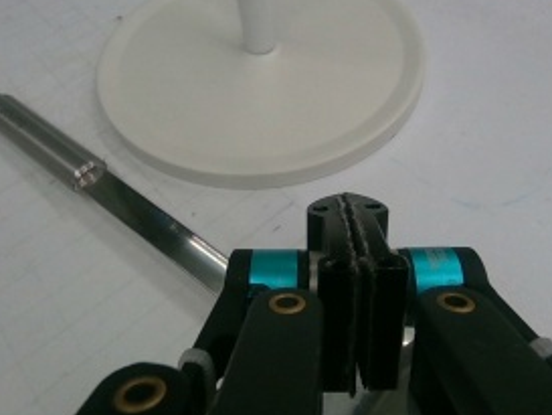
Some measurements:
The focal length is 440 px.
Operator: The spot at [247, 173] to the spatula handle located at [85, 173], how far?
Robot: roughly 0.085 meters
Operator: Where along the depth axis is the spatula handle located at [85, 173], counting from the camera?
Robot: 0.235 meters or so.
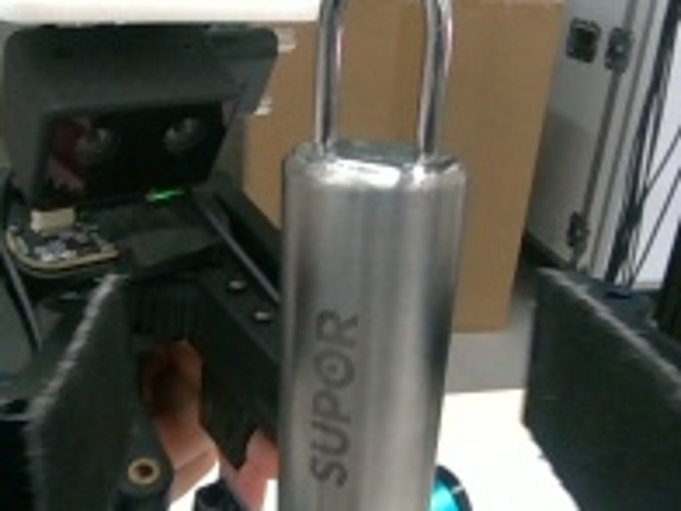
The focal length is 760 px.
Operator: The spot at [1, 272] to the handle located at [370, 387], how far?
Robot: roughly 0.095 meters
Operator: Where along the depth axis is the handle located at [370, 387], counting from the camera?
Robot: 0.089 meters or so.
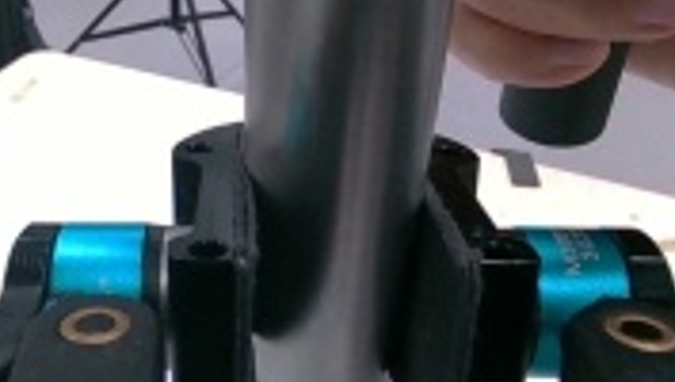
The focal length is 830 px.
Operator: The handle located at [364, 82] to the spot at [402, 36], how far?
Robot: roughly 0.005 meters
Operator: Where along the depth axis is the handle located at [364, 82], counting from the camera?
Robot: 0.073 meters or so.
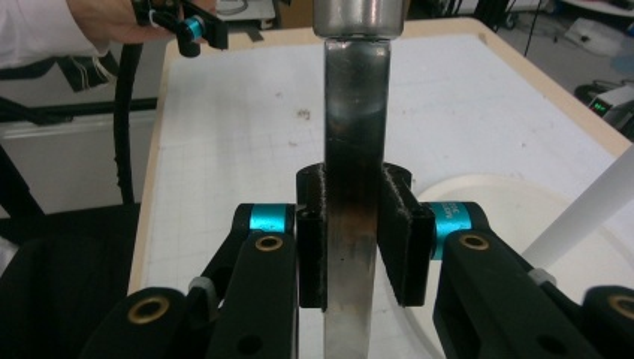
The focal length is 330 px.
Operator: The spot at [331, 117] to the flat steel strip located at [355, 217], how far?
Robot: roughly 0.027 meters
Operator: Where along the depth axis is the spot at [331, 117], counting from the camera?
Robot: 0.083 meters or so.
